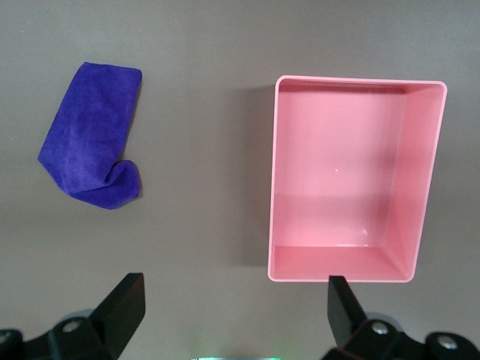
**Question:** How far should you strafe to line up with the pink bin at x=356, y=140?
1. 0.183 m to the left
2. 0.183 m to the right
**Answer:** 2

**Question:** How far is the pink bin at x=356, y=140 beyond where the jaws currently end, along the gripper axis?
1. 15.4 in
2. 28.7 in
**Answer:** 1

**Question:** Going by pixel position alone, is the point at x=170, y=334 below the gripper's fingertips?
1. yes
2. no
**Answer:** 1

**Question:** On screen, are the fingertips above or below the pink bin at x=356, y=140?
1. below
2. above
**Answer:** 1

